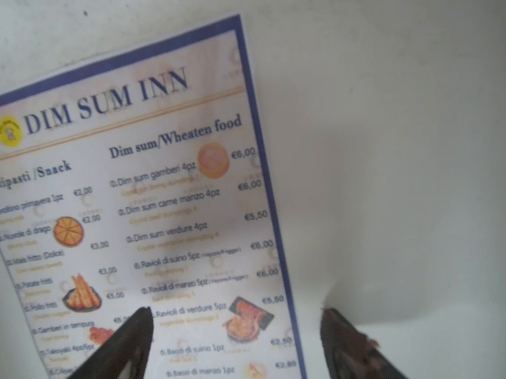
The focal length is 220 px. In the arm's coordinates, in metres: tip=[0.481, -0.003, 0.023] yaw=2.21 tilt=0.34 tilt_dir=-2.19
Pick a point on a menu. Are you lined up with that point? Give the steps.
Menu: pixel (116, 156)
Going straight down, the gripper lands at: (241, 314)
Offset right in the picture ≈ -0.053 m
Offset up in the picture ≈ 0.064 m
Picture right, in the arm's axes = (cos(yaw), sin(yaw)) = (cos(2.21), sin(2.21)) = (-0.597, 0.803)
Picture up, in the arm's axes = (-sin(yaw), cos(yaw)) = (-0.803, -0.597)
Move = offset right · picture right + offset up · picture up = -0.053 · (-0.597, 0.803) + 0.064 · (-0.803, -0.597) = (-0.020, -0.081) m
Goal = tip + move = (0.481, -0.003) + (-0.020, -0.081) = (0.461, -0.084) m
Length of the move = √((-0.020)² + (-0.081)²) = 0.083 m
Lined up (within 0.02 m)? 0.083 ≥ 0.02, so no
